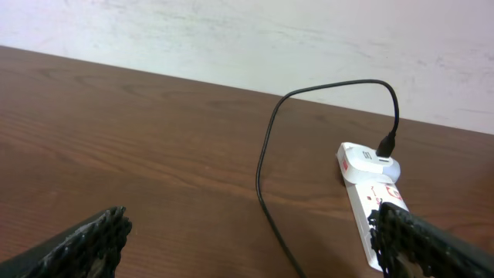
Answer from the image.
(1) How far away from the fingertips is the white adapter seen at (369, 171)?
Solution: 10.8 inches
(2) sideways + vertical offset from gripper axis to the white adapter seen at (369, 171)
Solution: right by 6.2 inches / down by 3.9 inches
